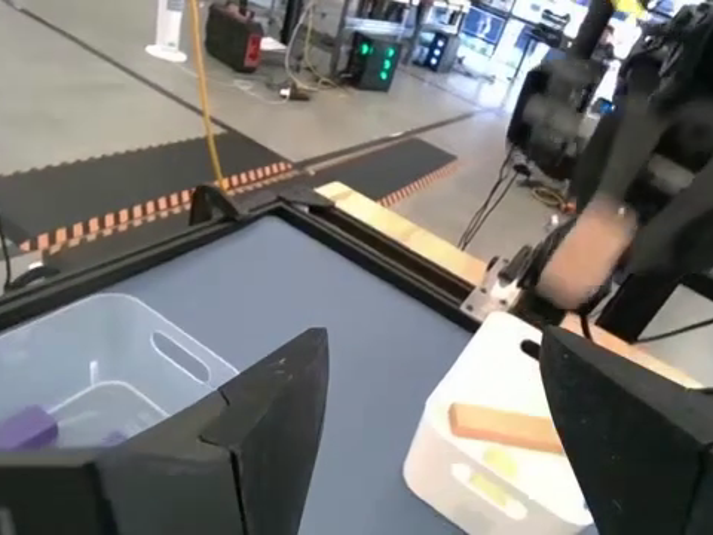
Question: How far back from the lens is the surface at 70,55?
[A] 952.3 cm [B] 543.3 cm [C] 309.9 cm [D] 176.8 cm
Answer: C

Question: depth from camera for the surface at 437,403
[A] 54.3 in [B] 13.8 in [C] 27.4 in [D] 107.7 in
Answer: B

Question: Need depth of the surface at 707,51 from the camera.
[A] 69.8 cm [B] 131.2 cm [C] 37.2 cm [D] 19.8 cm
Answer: D

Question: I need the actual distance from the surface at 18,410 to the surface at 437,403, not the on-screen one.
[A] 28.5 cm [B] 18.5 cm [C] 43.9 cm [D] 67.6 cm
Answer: A

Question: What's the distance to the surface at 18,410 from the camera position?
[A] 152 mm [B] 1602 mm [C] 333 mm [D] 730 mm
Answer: C

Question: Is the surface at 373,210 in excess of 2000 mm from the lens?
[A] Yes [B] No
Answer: B

